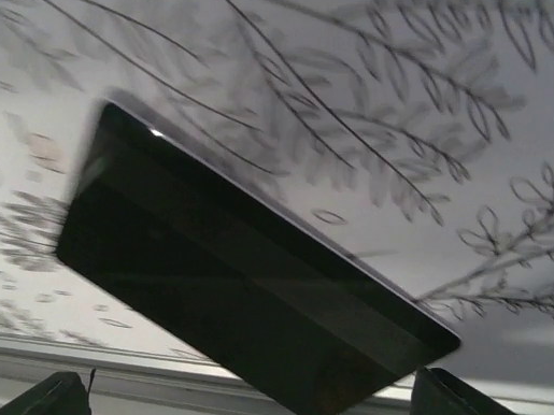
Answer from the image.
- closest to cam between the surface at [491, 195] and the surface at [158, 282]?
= surface at [491, 195]
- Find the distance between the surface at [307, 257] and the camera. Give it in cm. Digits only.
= 9.3
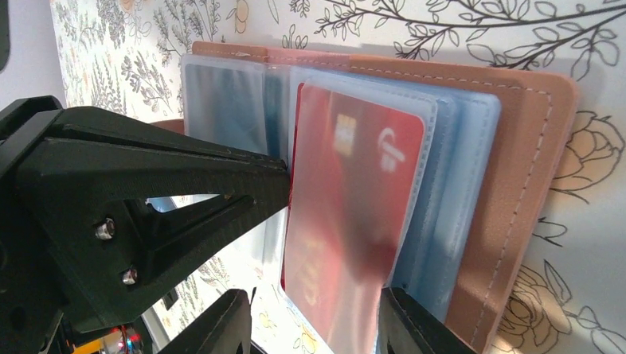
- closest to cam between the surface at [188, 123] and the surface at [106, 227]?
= surface at [106, 227]
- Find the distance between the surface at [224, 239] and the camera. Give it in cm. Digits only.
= 12.8
